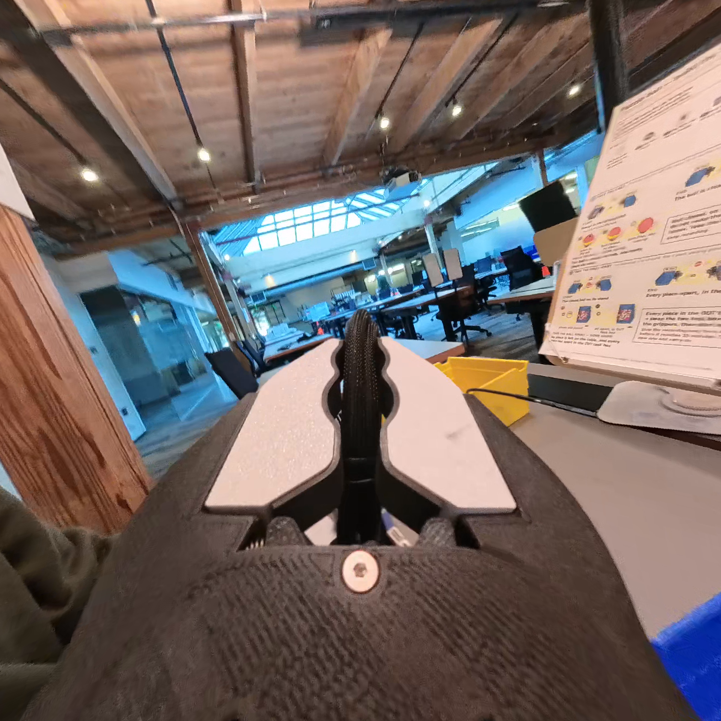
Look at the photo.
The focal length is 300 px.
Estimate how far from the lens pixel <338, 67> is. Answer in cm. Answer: Around 332.4 centimetres.
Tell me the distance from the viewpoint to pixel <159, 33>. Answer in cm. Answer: Around 233.7 centimetres.
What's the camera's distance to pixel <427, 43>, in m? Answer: Around 3.376 metres.
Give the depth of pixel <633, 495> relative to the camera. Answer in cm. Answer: Around 34.1 centimetres.
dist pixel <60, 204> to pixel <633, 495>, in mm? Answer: Around 5673 millimetres.
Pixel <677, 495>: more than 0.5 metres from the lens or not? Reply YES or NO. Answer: NO.
